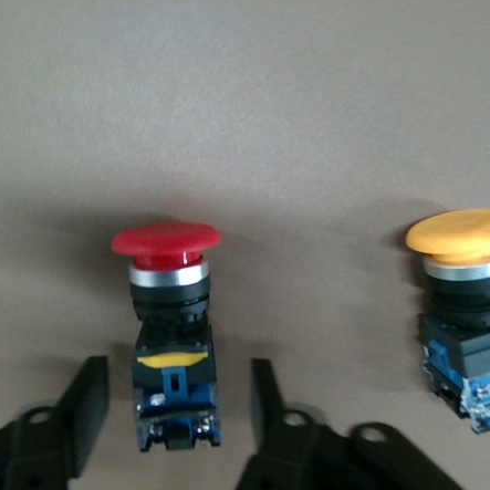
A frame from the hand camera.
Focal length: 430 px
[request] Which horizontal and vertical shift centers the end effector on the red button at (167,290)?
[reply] Left: 0.004 m; up: 0.040 m
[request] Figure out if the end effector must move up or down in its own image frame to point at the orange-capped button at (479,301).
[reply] Up
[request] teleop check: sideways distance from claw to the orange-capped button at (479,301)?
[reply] Right: 0.111 m
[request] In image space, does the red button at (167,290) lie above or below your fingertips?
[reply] Above
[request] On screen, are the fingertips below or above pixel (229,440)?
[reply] Above
